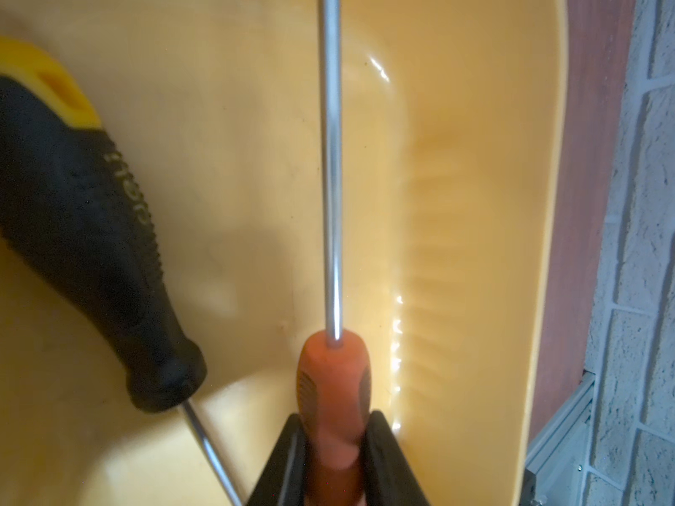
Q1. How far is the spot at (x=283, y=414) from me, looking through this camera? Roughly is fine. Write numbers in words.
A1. five inches

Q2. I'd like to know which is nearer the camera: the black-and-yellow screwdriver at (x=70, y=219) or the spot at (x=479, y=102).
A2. the black-and-yellow screwdriver at (x=70, y=219)

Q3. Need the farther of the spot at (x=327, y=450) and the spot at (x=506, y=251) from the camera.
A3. the spot at (x=506, y=251)

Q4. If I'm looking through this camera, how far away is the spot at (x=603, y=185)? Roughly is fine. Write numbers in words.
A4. thirteen inches

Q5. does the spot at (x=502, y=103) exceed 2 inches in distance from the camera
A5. yes

